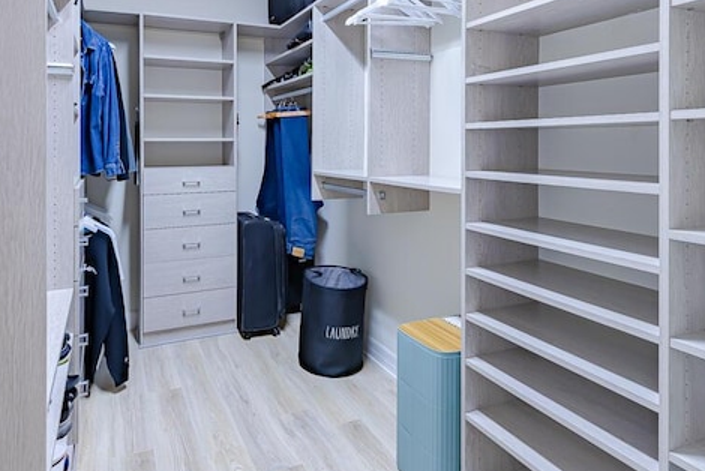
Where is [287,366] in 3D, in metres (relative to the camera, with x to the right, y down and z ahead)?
(-0.39, 0.77, 3.01)

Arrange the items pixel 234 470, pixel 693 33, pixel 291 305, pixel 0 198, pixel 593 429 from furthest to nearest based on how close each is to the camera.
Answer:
pixel 291 305, pixel 234 470, pixel 593 429, pixel 693 33, pixel 0 198

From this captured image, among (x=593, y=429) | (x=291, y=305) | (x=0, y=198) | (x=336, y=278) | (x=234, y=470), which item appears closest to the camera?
(x=0, y=198)

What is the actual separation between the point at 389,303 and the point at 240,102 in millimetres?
1896

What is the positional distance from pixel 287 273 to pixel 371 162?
143 cm

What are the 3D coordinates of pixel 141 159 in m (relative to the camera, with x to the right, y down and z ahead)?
(-1.33, -0.48, 3.12)

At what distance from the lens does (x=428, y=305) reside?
8.80 feet

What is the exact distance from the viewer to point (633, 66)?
1.39 metres

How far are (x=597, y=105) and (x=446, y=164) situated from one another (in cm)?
83

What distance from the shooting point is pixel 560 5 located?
4.59 feet

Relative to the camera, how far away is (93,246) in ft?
8.42

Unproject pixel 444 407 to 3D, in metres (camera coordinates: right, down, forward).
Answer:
(0.32, 0.61, 1.86)

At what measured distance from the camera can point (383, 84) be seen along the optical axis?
2.39m

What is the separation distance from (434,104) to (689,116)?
1480 millimetres

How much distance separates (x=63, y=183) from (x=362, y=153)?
5.49 ft

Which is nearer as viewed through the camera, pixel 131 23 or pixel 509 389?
pixel 509 389

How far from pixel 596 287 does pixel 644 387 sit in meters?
0.41

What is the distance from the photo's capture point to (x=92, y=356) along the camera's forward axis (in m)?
2.63

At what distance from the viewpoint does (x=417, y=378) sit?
1.96 metres

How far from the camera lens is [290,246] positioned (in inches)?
133

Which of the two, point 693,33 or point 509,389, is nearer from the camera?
point 693,33

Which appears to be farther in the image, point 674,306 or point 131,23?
point 131,23

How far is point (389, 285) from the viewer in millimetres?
3027
